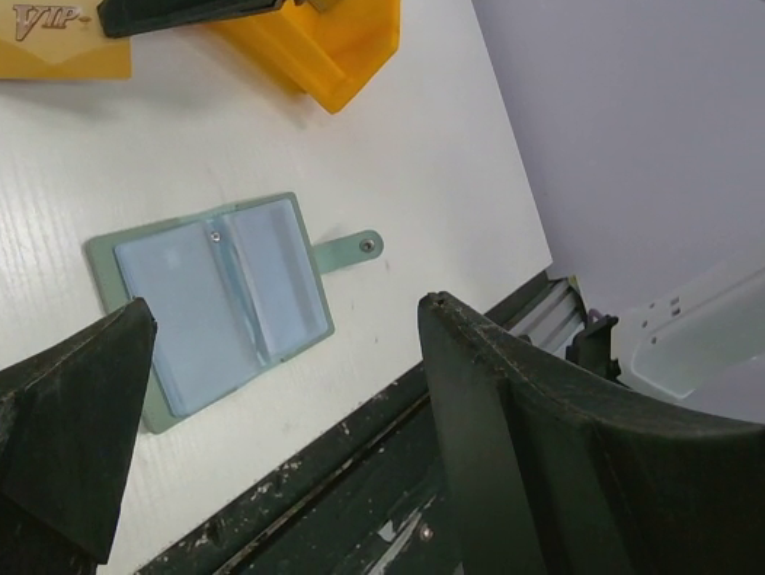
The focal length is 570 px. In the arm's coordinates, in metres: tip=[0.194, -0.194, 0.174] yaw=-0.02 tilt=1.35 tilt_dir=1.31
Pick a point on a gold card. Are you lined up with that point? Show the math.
Gold card: pixel (10, 15)
Spot straight below the gripper: (33, 366)
Gap right in the picture ≈ -0.048 m
Gap up in the picture ≈ 0.146 m
Picture right, in the arm's axes = (cos(yaw), sin(yaw)) = (cos(-0.02), sin(-0.02)) = (1.000, -0.020)
Picture up, in the arm's axes = (-sin(yaw), cos(yaw)) = (0.020, 1.000)
Move = gap right × picture right + gap up × picture up = -0.048 × (1.000, -0.020) + 0.146 × (0.020, 1.000) = (-0.045, 0.147) m
Target = tip + move = (0.194, -0.194) + (-0.045, 0.147) = (0.149, -0.047) m
Length of the move = √((-0.045)² + 0.147²) = 0.154 m
Lined up (within 0.02 m)? 0.154 ≥ 0.02, so no
